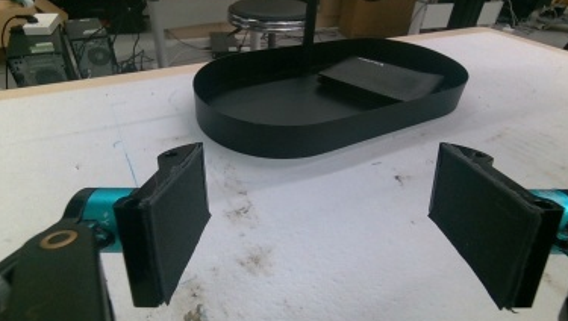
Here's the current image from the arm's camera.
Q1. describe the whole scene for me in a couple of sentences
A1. a black tray with rounded ends sits on a scuffed, pale work table, with a flat dark item lying inside it. two dark gripper fingers with teal parts reach in from either side, and behind the table there's a stool, some computer towers and other lab clutter.

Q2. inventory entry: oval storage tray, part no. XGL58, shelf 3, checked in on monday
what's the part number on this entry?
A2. XGL58

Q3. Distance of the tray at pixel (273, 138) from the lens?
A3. 25 cm.

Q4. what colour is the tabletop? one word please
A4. white

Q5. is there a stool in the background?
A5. yes, there's one

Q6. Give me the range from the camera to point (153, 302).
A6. 8 cm.

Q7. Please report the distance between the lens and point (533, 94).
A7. 39 cm.

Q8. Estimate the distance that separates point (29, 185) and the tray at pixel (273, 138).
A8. 17 cm.

